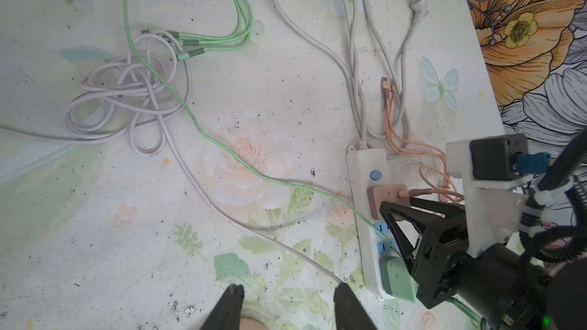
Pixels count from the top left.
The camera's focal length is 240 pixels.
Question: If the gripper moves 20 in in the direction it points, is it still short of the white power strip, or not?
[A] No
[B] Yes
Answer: [A] No

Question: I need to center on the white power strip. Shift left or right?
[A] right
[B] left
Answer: [A] right

